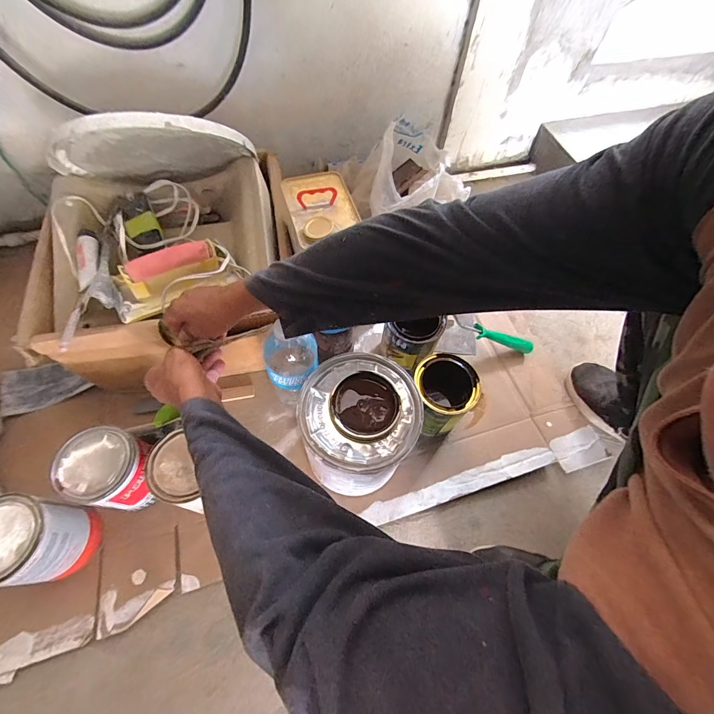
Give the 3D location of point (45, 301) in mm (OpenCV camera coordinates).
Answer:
(-474, -85, 543)

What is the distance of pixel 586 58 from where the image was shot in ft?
3.14

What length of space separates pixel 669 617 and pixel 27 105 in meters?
1.10

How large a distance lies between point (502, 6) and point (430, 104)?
225 mm

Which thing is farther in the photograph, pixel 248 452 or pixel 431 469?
pixel 431 469

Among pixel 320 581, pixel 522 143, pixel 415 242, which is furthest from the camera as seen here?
pixel 522 143

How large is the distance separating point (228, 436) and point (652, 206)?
1.248ft

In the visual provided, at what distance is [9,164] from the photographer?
0.75 m

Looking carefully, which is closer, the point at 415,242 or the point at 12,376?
the point at 415,242

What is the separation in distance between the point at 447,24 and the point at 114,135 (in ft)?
2.39

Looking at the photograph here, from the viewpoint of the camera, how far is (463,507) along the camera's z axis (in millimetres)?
617

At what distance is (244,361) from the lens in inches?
26.40

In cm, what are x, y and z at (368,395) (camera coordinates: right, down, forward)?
(1.6, 5.1, 47.7)

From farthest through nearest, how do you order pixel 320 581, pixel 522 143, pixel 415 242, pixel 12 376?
pixel 522 143
pixel 12 376
pixel 415 242
pixel 320 581

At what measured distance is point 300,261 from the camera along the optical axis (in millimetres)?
390

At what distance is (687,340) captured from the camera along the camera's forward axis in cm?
22.5

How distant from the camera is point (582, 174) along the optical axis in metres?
0.25

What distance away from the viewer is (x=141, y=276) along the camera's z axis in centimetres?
50.7

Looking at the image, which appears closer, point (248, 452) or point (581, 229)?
point (581, 229)

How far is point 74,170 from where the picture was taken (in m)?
0.61

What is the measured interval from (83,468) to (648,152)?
0.67 meters

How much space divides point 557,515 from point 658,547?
50.5 centimetres

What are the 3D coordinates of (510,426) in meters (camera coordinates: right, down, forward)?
(0.297, 0.134, 0.687)
